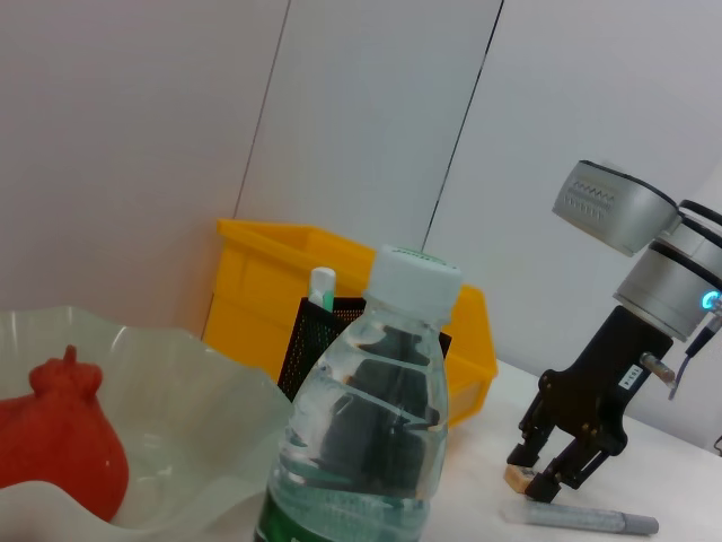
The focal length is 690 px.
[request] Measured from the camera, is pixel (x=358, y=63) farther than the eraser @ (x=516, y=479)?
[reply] Yes.
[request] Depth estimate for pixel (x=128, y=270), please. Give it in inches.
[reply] 19.9 in, roughly.
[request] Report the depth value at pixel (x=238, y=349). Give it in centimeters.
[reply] Roughly 55.2 cm.
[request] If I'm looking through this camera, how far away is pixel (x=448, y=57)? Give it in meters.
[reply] It's about 0.826 m away.
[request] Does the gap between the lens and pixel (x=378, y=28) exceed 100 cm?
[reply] No.
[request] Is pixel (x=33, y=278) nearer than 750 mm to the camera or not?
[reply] Yes.
